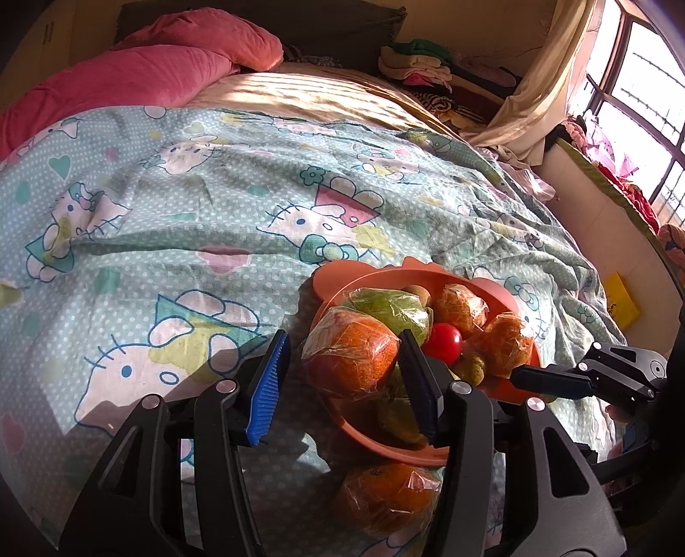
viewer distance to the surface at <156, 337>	116 mm
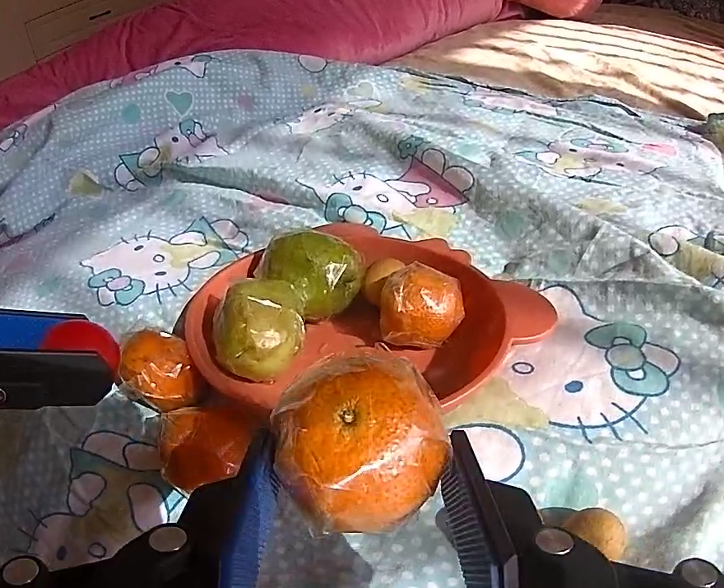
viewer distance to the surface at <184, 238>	334 mm
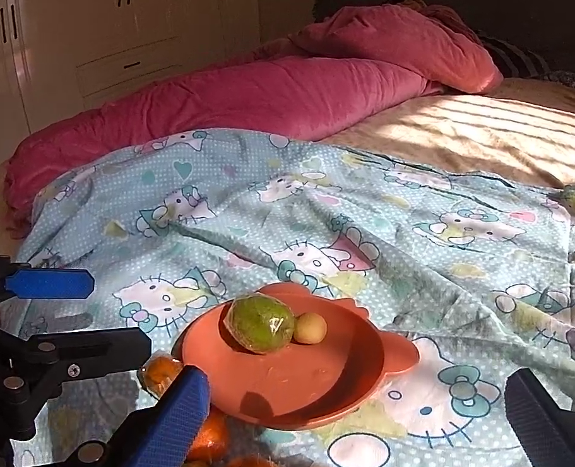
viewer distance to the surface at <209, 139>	578 mm
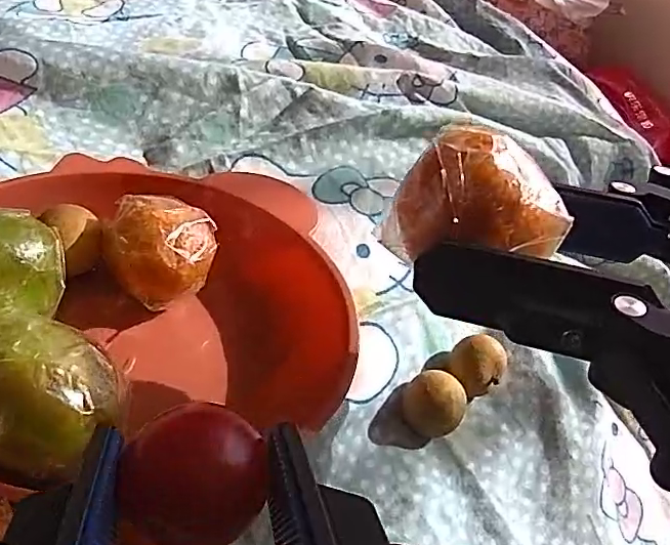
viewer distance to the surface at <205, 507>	105 mm
